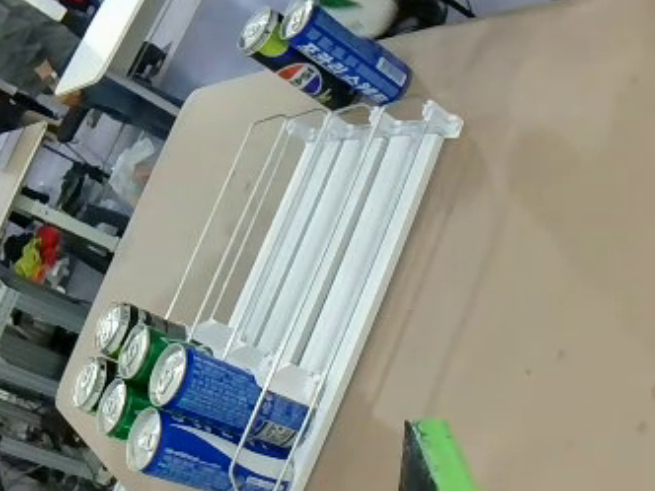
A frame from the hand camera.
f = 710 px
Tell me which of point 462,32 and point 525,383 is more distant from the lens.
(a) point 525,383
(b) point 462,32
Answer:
(b) point 462,32
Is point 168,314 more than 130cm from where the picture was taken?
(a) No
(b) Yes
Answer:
(a) No
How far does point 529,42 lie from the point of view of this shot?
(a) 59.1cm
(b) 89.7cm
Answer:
(a) 59.1cm
